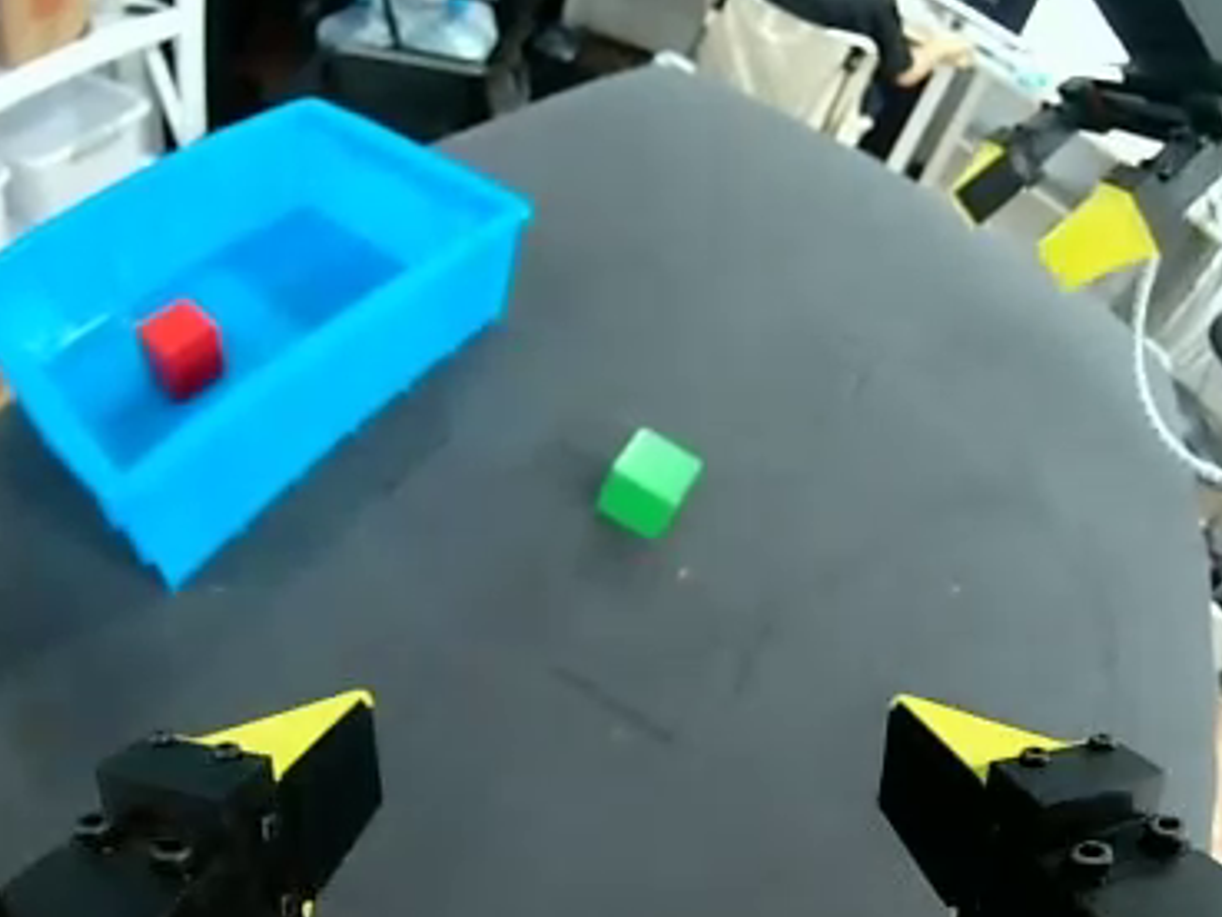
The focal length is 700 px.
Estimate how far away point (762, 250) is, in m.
0.490
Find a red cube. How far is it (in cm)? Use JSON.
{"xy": [184, 347], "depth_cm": 25.3}
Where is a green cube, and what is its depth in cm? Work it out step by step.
Position in the image: (655, 473)
Edge pixels: (623, 527), (671, 444)
Span in pixels = √((671 - 623)² + (527 - 444)²) = 96 px
Real span ≈ 4.1 cm
Distance from the camera = focal length · real span / span in pixels = 700 · 4.1 / 96 = 29.9 cm
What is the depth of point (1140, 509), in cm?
43.7
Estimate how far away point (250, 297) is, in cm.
32.1
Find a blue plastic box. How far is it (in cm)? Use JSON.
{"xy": [347, 257], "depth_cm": 35.9}
